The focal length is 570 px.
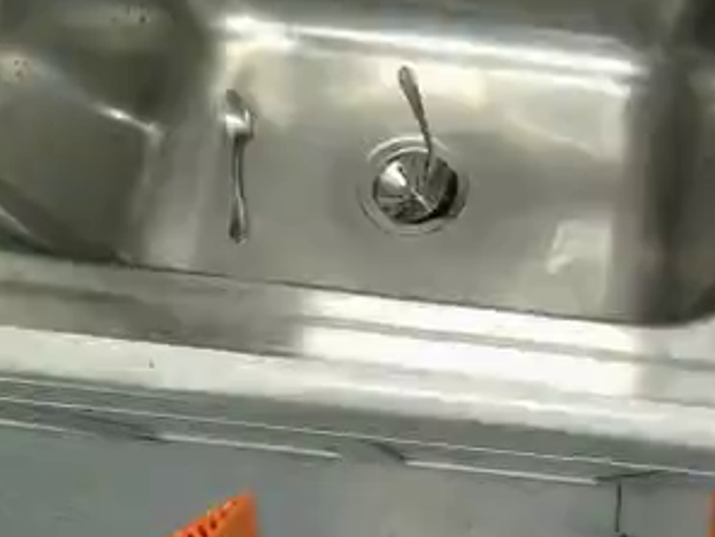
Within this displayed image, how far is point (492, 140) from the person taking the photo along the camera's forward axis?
61.2 centimetres

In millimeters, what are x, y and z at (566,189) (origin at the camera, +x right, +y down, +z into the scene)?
(210, -81, 574)

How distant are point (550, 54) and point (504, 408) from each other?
449mm

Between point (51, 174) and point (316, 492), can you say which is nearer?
point (51, 174)

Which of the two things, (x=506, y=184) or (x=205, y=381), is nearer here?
(x=205, y=381)

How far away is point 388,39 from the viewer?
658 mm

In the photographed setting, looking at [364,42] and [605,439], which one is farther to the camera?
[364,42]

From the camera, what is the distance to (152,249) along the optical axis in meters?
0.614

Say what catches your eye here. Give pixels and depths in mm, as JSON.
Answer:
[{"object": "slim metal utensil", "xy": [417, 109], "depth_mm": 634}, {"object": "small metal spoon", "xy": [239, 157], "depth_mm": 646}, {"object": "round drain", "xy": [403, 193], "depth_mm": 611}, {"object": "rectangular stainless-steel sink", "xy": [530, 87], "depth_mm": 619}]

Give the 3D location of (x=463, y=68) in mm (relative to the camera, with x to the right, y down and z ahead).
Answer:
(115, -207, 641)

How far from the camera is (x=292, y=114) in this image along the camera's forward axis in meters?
0.655

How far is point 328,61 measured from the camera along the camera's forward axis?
665mm

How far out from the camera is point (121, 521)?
3.723 ft

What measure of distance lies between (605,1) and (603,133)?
12.4 cm

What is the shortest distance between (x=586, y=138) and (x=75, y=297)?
0.471 m

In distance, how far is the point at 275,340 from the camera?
35.0cm

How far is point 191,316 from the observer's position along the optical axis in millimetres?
364

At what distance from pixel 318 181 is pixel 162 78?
0.184m
